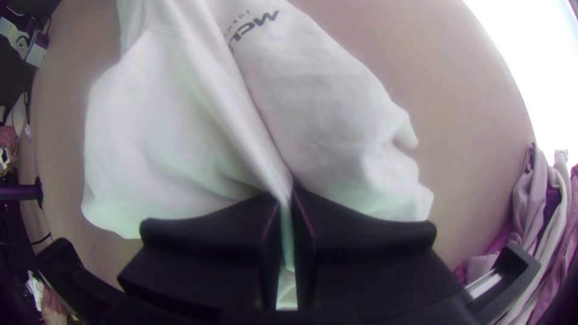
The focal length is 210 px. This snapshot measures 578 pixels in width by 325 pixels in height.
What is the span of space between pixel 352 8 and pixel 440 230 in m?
0.206

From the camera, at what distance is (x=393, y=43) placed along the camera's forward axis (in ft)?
0.470

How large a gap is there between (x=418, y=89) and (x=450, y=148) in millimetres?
58

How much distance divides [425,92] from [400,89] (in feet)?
0.085

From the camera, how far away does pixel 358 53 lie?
0.467 ft

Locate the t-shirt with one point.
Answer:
[325,97]

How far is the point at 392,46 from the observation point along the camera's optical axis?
0.143m

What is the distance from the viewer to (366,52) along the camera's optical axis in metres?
0.143

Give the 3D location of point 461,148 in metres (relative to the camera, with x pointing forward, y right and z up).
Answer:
(0.135, 0.151, -0.010)

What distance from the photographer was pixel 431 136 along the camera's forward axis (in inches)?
5.38

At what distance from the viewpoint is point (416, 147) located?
136 mm

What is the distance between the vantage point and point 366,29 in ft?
0.474

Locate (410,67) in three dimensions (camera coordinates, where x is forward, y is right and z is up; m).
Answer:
(0.142, 0.099, 0.058)

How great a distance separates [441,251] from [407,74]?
0.160 m

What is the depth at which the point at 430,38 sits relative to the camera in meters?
0.144
